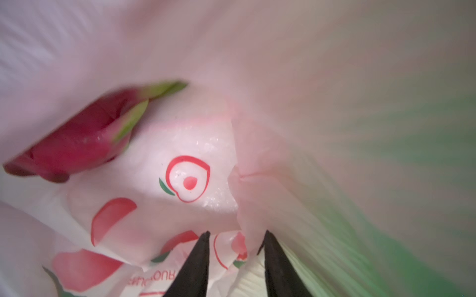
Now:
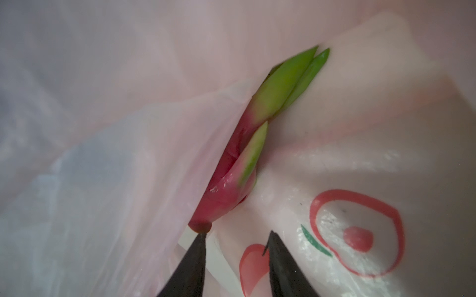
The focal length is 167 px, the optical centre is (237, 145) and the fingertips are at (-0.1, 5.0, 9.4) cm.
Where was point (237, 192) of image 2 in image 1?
[109, 147]
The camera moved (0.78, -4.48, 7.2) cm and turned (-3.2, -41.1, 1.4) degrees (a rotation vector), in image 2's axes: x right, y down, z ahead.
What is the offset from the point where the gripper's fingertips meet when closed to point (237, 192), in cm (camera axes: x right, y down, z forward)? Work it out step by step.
Match in image 1: (109, 147)
Lens distortion: small
Corrected for the turn = (109, 147) rotated by (3.2, 41.1, -1.4) degrees = (248, 139)
Disparity in y = 139 − 192 = -53 px
Pixels from centre = 139 − 145 = -6 px
Depth = (focal length × move down − pixels from centre × move ahead) / disparity = (167 × (-4.48) − (-6) × 7.2) / (-53) = (-748.16 − (-43.2)) / (-53) = -704.96 / (-53) = 13.3 cm
Right of the camera ≈ 0.0 cm
Down from the camera ≈ 3.5 cm
Offset = (right, down, depth) − fingertips = (0.0, 3.5, 13.3) − (-0.1, 5.0, 9.4) = (0.1, -1.5, 3.9) cm
Is that point where the fingertips would close? no
